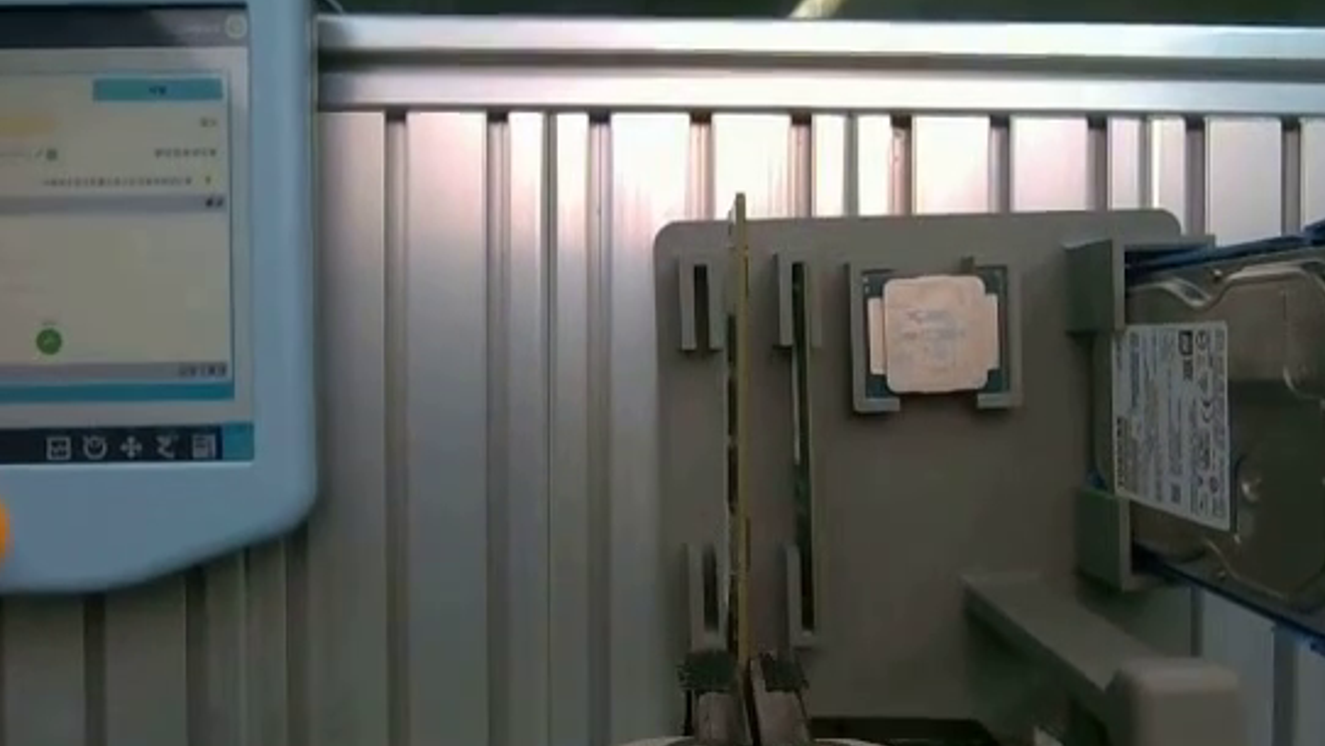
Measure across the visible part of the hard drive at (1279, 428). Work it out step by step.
Real size ≈ 10.5 cm
Opposite edges: (1276, 620), (1283, 243)
Size in the image = √((1283 - 1276)² + (620 - 243)²) = 377 px
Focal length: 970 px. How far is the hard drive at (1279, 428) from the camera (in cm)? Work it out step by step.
Distance from the camera = focal length · real size / size in the image = 970 · 10.5 / 377 = 27.0 cm
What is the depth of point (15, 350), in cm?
34.0
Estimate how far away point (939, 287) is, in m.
0.360
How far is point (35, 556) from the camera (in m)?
0.333
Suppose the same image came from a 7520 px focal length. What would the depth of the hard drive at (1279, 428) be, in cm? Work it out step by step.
Distance from the camera = focal length · real size / size in the image = 7520 · 10.5 / 377 = 209.4 cm
